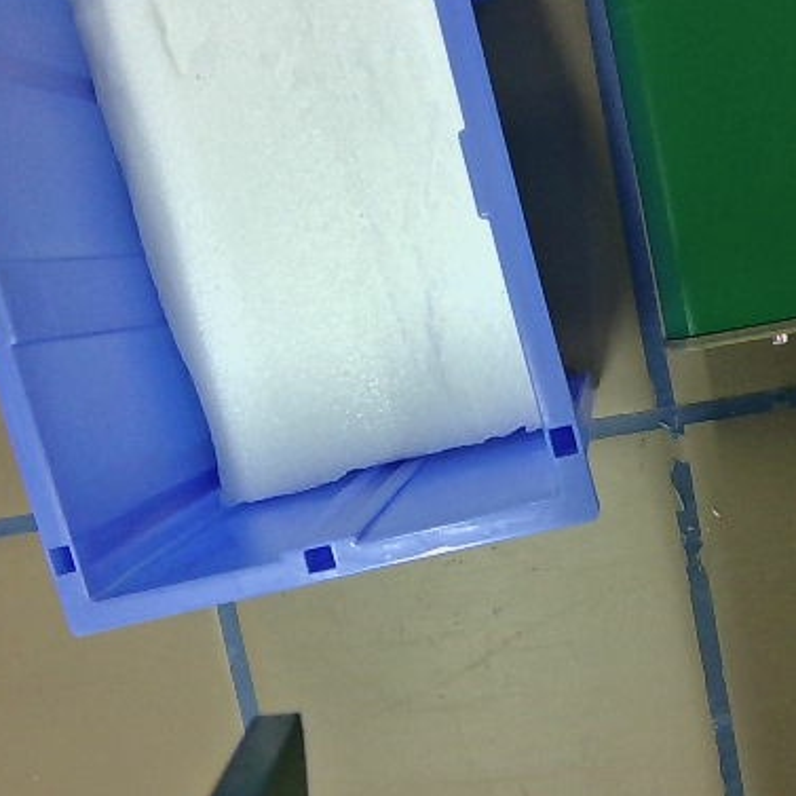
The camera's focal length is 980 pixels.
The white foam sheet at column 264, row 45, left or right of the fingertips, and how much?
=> left 12.7 cm
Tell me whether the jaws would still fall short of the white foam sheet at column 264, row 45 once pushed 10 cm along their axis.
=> yes
